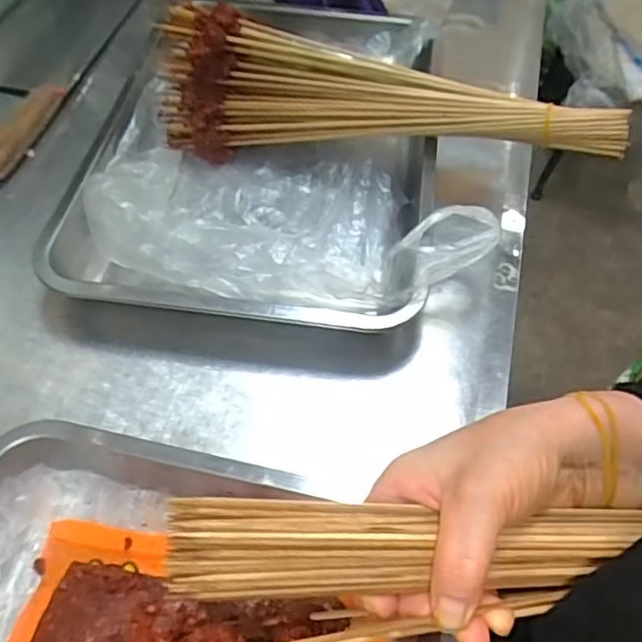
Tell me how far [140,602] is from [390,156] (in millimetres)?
433

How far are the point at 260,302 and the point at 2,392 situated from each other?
0.196 metres

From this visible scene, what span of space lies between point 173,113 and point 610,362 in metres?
1.002

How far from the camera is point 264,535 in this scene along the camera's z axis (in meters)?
0.262

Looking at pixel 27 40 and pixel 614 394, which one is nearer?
pixel 614 394

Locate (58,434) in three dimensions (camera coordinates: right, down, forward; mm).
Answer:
(-160, 69, 389)

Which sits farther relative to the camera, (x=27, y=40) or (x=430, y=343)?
(x=27, y=40)

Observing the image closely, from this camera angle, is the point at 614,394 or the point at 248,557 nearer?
the point at 248,557

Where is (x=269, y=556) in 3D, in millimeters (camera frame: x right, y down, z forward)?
(-21, 97, 261)

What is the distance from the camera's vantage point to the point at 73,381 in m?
0.458

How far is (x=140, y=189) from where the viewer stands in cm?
49.8

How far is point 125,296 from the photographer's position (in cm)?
44.9

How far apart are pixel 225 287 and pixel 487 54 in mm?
506

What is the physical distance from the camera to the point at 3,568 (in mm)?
375

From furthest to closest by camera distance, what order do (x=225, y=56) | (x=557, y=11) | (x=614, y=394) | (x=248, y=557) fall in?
(x=557, y=11) → (x=225, y=56) → (x=614, y=394) → (x=248, y=557)

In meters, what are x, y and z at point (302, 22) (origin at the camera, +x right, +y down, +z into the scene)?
(-0.020, -0.329, 0.679)

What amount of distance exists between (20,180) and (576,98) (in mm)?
1016

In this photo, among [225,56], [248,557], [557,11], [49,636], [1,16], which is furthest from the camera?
[557,11]

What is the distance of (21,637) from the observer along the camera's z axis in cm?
34.8

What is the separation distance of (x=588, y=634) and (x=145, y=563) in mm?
234

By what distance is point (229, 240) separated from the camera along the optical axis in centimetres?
45.6

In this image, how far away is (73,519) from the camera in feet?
1.281

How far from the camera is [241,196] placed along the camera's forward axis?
0.543 meters
